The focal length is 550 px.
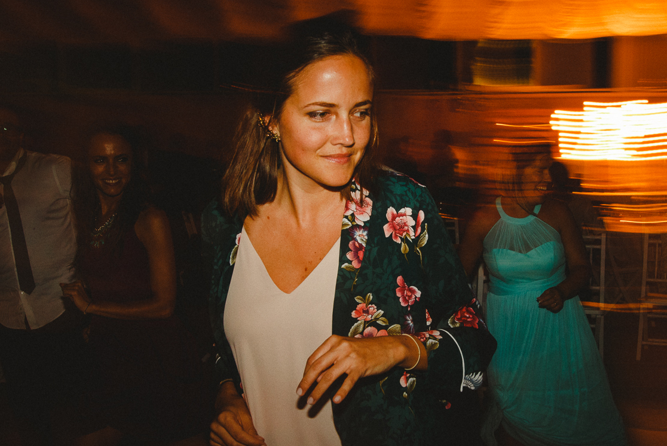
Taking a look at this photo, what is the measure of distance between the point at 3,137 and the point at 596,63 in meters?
4.44

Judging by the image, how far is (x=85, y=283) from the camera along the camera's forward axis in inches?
101

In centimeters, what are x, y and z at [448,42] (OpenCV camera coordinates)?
(108, -164, 502)

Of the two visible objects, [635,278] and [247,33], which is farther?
[635,278]

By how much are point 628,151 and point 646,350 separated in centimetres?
227

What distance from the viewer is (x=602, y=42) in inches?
185

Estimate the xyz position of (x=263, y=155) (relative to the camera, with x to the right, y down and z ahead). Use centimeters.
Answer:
(-17, -17, 146)

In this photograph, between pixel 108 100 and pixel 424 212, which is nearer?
pixel 424 212

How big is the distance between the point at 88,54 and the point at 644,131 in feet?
19.1

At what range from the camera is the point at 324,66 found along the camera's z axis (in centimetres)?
127

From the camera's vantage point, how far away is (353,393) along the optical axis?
47.6 inches

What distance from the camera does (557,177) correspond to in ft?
12.8

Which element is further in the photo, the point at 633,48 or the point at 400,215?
the point at 633,48

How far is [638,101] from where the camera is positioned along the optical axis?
5.44 metres

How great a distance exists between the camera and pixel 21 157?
3.02 metres

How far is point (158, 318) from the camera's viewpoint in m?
2.47

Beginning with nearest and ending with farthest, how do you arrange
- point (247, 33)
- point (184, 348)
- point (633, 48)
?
point (184, 348), point (247, 33), point (633, 48)

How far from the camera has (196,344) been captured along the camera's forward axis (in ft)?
8.48

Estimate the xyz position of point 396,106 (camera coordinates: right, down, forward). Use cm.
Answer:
(76, -133, 637)

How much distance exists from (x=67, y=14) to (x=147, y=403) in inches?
104

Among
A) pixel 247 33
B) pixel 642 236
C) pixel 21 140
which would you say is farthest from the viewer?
pixel 642 236

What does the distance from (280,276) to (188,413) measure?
53.7 inches

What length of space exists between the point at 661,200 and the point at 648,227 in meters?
0.74
